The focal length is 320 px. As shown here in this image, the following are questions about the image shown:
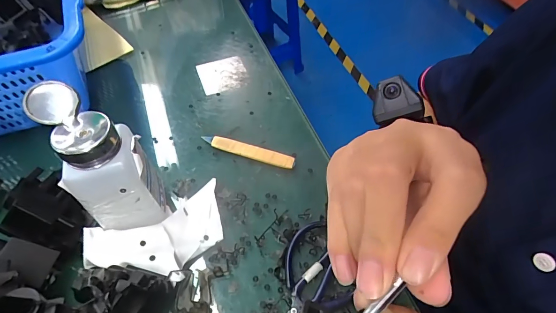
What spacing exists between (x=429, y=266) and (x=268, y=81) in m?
0.354

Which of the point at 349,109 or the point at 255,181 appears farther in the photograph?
the point at 349,109

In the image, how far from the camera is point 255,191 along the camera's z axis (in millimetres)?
344

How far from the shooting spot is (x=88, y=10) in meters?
0.524

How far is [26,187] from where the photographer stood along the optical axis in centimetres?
27.6

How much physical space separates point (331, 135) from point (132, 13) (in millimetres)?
1116

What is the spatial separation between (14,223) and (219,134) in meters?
0.210

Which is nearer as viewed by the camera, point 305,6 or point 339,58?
point 339,58

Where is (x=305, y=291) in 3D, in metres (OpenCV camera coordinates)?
(0.024, 0.120, 0.285)

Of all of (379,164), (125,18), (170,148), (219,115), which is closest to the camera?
(379,164)

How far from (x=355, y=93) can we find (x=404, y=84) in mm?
1349

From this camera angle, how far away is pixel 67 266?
0.286 meters

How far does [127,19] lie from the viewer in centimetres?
56.6

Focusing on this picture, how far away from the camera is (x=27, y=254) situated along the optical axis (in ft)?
0.881

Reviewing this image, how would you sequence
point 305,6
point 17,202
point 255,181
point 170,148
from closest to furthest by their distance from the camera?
point 17,202 < point 255,181 < point 170,148 < point 305,6

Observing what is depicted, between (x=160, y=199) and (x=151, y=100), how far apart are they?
986mm

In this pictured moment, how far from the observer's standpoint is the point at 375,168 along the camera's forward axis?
125 mm

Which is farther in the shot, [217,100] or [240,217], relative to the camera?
[217,100]

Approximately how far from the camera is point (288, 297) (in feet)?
0.932

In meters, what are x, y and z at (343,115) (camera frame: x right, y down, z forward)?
(0.314, -0.198, 1.539)

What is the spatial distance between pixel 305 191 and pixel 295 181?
0.016 meters

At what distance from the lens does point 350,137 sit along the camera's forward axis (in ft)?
5.125

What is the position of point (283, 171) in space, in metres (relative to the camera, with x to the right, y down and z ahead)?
(0.006, 0.016, 0.357)
